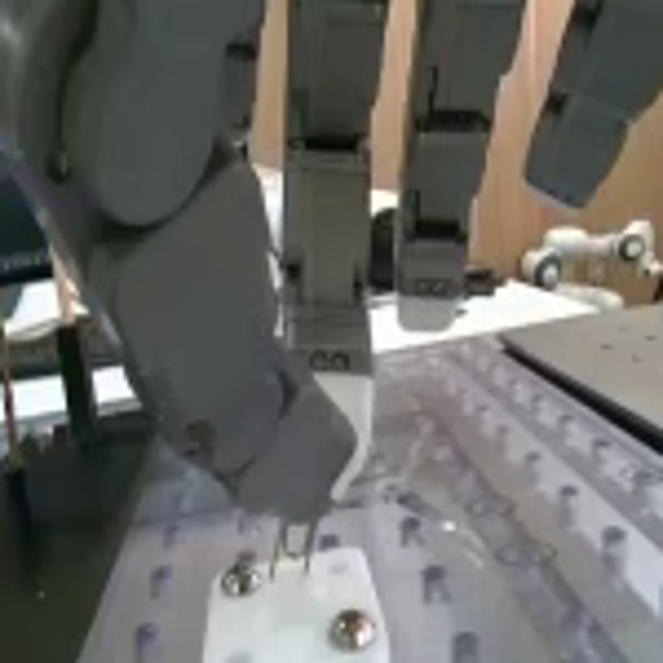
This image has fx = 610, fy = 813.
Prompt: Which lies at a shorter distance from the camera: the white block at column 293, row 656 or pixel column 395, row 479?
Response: Between pixel column 395, row 479 and the white block at column 293, row 656, the nearer to the camera turns out to be the white block at column 293, row 656.

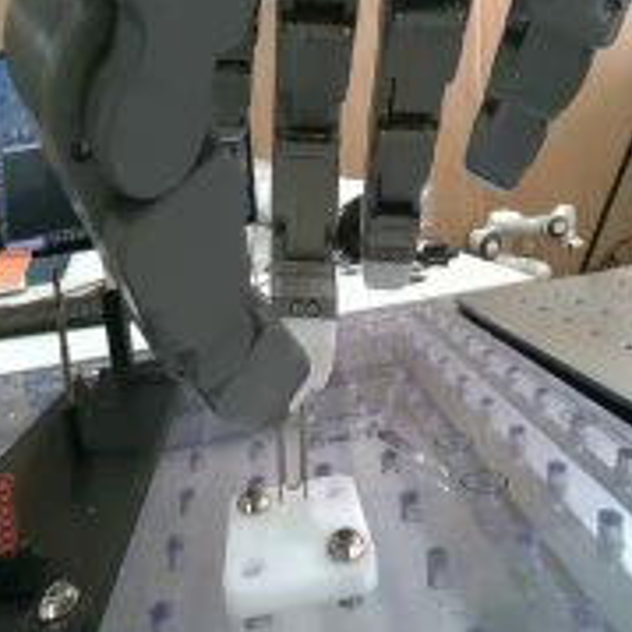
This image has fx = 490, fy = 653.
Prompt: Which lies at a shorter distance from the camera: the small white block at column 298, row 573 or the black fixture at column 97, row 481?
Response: Between the black fixture at column 97, row 481 and the small white block at column 298, row 573, the nearer to the camera turns out to be the small white block.

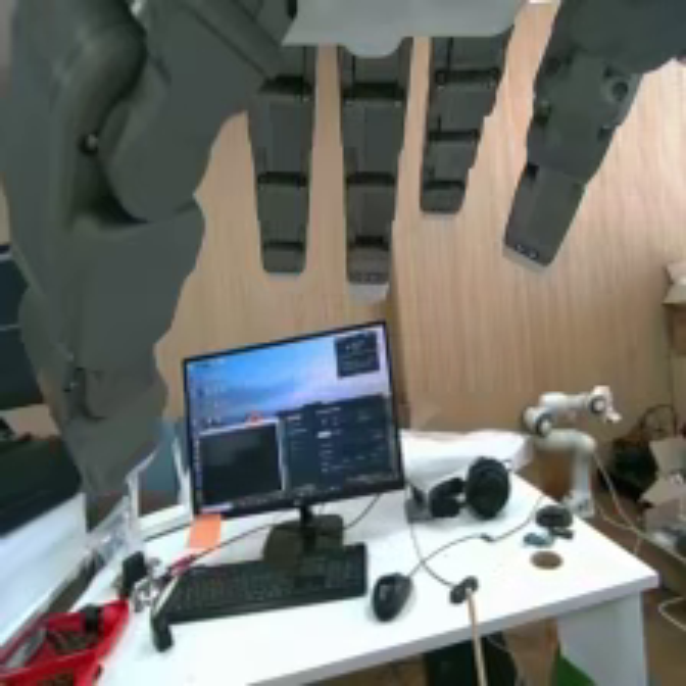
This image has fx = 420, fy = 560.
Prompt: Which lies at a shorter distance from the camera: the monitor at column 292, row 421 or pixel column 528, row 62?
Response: Between pixel column 528, row 62 and the monitor at column 292, row 421, the nearer to the camera turns out to be the monitor at column 292, row 421.

